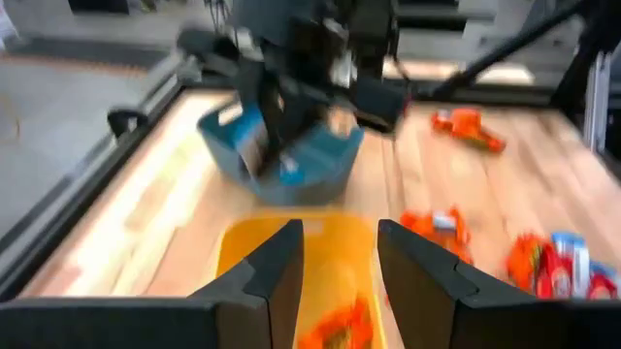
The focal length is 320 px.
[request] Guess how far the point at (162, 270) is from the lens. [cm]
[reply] 34.9 centimetres
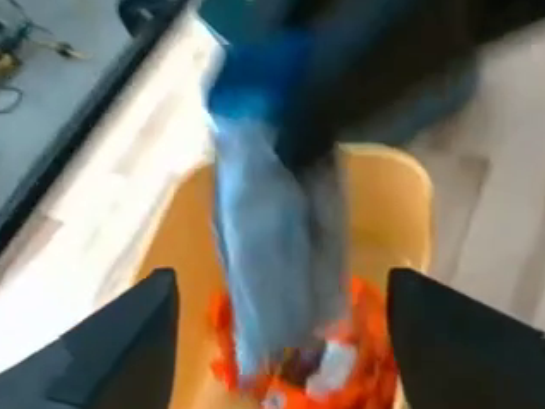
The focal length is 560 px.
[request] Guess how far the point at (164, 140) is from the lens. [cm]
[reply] 48.0 centimetres
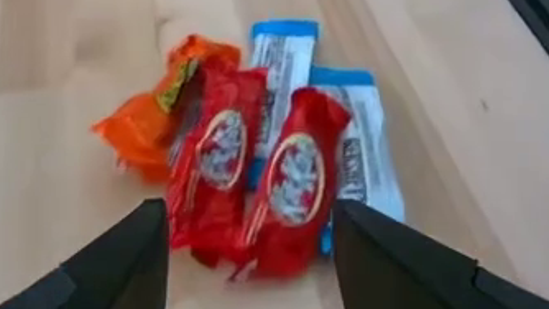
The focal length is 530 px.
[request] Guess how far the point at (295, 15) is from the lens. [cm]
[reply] 28.7 centimetres
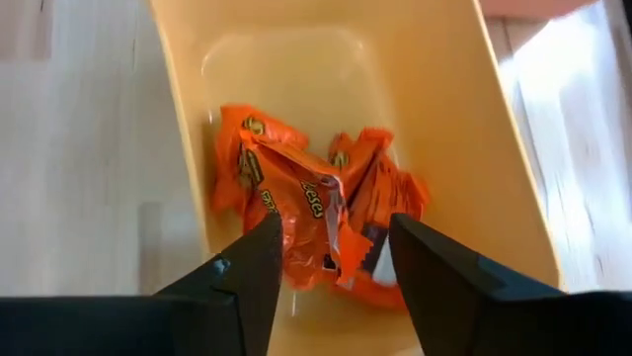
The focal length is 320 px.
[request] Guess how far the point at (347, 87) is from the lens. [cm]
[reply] 20.9 centimetres
